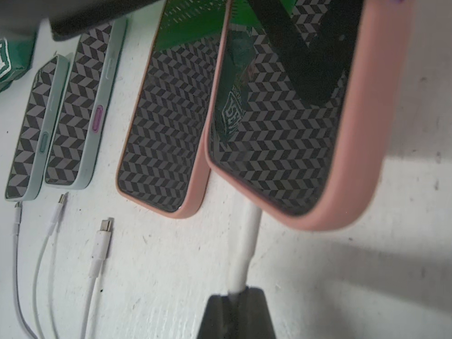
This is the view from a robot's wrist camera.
[INFO] remaining fingertip advance to the phone located at (46, 92): 204mm
[INFO] required lateral move for the phone located at (46, 92): left
